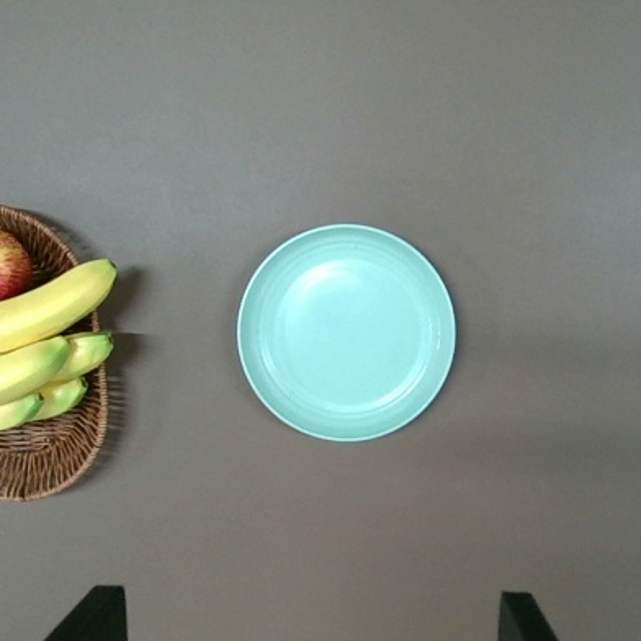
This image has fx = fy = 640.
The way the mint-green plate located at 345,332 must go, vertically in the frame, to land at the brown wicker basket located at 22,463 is down.
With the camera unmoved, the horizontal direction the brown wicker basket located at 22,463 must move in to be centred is right.
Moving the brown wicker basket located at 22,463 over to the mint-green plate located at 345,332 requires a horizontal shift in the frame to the right.
